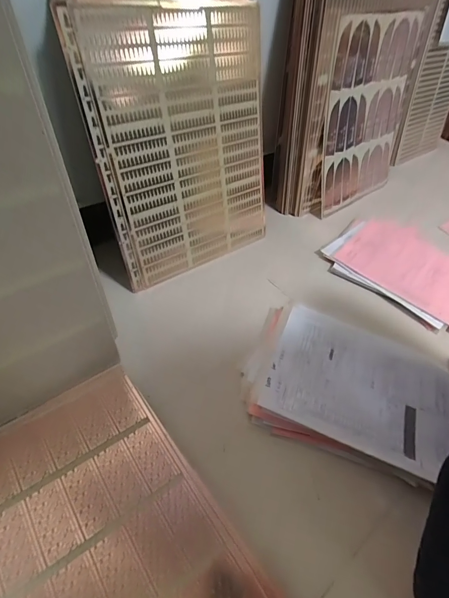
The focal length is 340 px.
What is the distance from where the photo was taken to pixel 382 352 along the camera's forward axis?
618mm

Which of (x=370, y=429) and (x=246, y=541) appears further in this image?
(x=370, y=429)

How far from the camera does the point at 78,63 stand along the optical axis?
0.47 m

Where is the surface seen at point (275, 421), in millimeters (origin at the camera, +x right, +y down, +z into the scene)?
(78, 189, 509)

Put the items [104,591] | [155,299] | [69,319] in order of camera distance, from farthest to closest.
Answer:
[155,299] → [69,319] → [104,591]

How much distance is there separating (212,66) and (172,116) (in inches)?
4.42

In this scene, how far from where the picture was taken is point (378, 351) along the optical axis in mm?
616

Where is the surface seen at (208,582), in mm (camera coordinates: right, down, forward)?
(-18, 317, 364)

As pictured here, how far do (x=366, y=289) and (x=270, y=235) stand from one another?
0.26 metres

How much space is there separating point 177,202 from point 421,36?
3.026ft

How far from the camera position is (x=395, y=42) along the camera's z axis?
897 mm

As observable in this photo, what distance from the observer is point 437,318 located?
71.4 cm

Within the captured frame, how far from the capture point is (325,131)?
0.84 m

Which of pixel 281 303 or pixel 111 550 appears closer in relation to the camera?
pixel 111 550

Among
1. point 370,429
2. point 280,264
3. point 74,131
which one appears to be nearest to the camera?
point 370,429

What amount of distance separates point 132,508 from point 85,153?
56.1cm

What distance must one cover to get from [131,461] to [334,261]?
1.999 ft

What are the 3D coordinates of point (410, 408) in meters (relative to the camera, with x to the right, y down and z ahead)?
(0.305, 0.181, 0.550)

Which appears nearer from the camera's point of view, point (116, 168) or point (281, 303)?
point (116, 168)

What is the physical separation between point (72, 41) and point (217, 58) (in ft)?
0.79

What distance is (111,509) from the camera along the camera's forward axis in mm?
407

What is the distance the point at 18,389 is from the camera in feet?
1.50

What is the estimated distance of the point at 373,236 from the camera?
90.0cm
